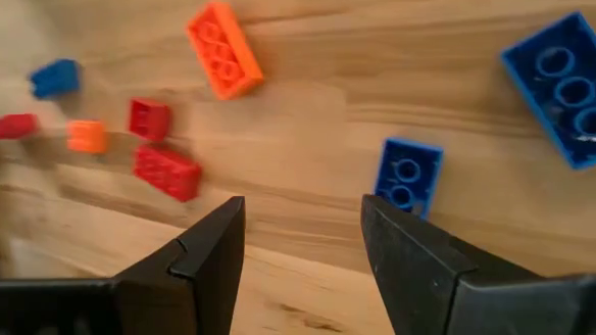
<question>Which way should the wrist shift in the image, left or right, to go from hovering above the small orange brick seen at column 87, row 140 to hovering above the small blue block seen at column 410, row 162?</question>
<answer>right</answer>
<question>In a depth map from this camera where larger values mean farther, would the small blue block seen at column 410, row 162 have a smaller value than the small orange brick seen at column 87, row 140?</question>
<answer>yes</answer>
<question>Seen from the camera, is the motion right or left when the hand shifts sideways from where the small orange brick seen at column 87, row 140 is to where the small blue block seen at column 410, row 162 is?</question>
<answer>right</answer>
